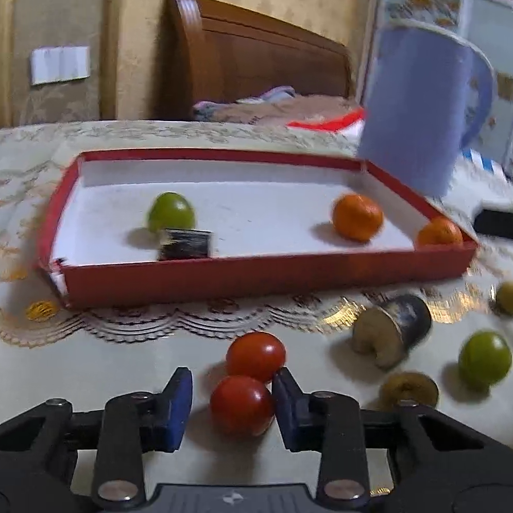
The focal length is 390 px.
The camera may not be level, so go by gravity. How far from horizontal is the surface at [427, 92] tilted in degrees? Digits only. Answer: 84
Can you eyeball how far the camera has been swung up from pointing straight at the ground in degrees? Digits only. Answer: 60
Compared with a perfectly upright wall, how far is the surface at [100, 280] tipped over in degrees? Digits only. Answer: 9
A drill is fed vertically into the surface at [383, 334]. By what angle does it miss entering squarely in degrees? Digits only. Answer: 89
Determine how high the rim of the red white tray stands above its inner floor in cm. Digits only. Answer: 3.2
